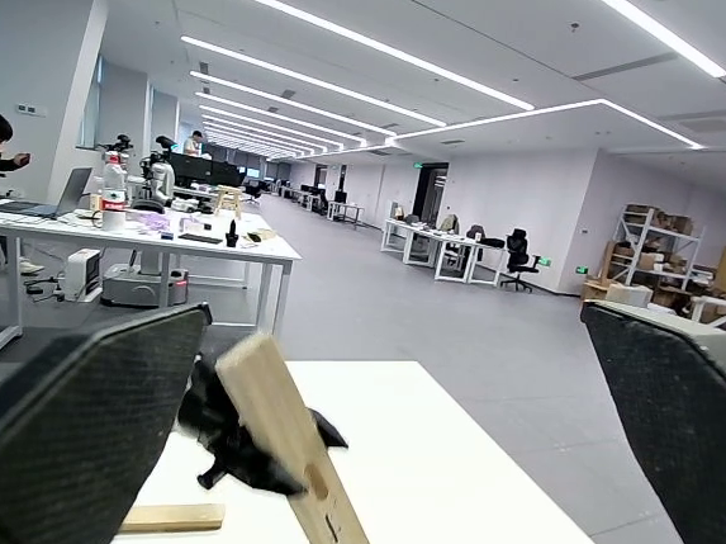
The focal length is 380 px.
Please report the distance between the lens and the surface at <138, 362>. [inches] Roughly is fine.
3
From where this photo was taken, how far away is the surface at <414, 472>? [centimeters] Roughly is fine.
54
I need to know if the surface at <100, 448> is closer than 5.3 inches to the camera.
yes
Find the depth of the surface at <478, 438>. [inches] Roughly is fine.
26
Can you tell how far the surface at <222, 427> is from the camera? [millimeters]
273
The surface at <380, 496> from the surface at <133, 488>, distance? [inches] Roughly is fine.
19
